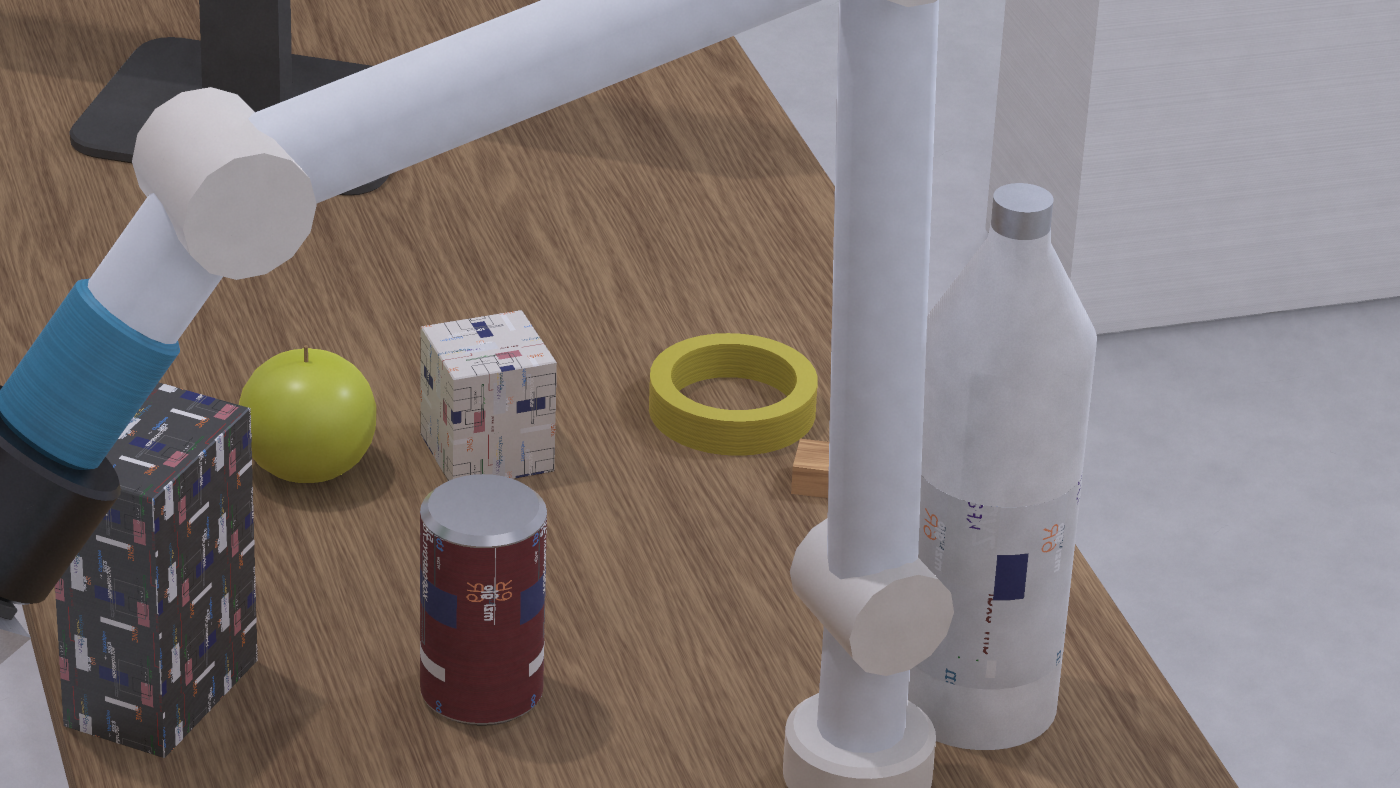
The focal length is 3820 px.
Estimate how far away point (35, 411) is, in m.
1.64
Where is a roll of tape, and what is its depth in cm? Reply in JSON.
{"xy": [733, 424], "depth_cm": 225.4}
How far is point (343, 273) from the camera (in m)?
2.43
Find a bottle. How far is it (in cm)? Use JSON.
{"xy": [1003, 478], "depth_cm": 193.8}
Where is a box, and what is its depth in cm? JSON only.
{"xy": [164, 578], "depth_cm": 194.3}
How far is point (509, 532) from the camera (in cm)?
197.0
